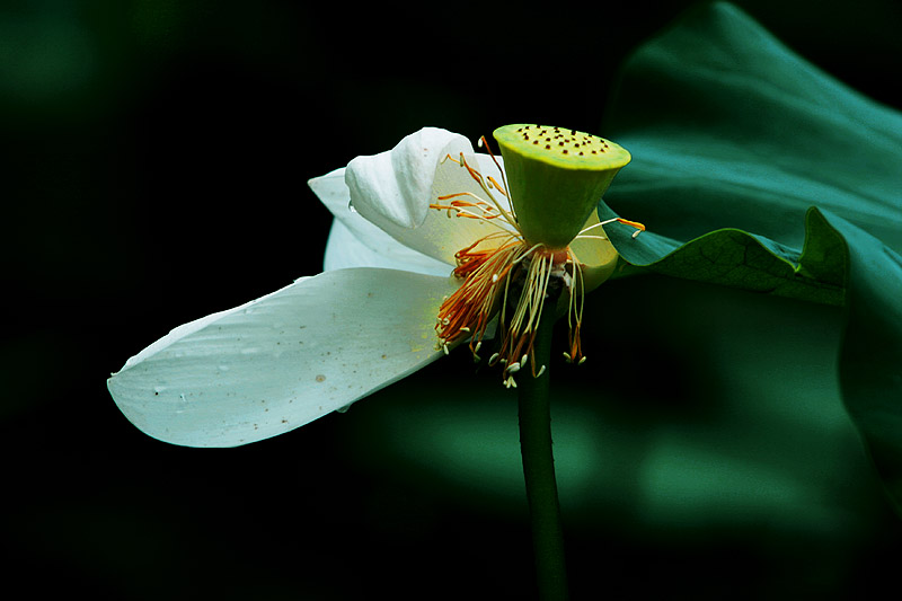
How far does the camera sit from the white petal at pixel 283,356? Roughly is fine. Close to 42 centimetres.
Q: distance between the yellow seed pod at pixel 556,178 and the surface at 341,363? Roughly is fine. Just about 9 centimetres.
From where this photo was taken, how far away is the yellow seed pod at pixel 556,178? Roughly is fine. 40 centimetres.
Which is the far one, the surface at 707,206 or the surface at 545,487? Probably the surface at 707,206.
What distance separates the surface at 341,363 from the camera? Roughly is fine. The surface at 341,363 sits about 42 centimetres away.
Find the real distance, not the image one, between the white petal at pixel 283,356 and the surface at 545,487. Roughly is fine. Best guess: 9 centimetres.
